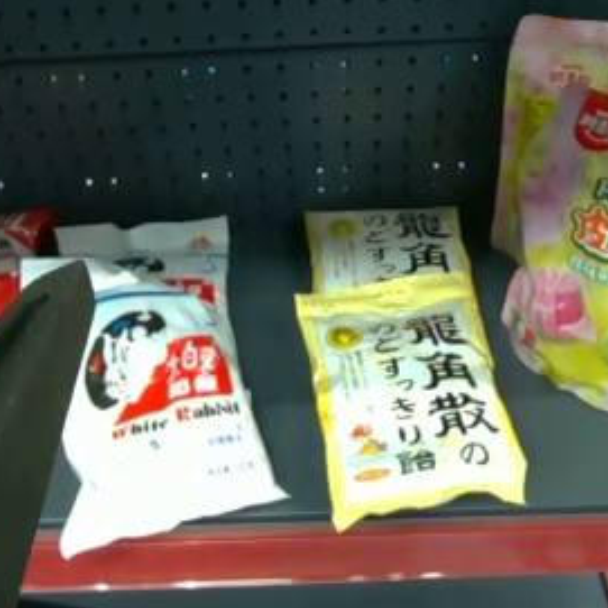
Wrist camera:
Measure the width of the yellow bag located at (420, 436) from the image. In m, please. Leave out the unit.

0.104

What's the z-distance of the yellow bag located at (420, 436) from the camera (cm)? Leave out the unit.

41.7

